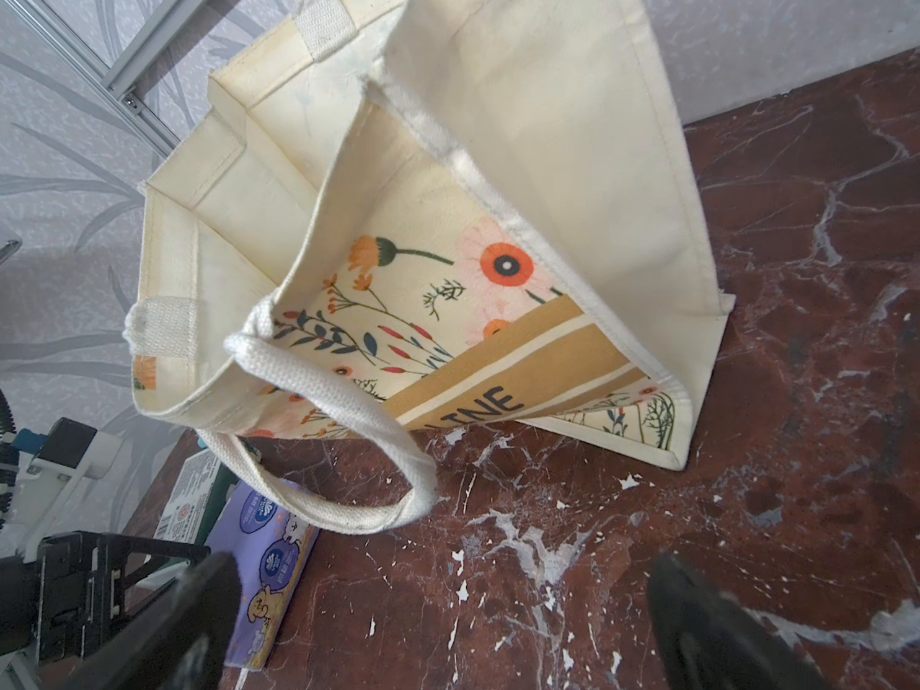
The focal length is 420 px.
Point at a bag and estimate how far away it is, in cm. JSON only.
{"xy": [426, 186], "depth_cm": 16.1}
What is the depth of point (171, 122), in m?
0.76
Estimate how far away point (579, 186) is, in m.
0.23
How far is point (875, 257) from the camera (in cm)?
29.2
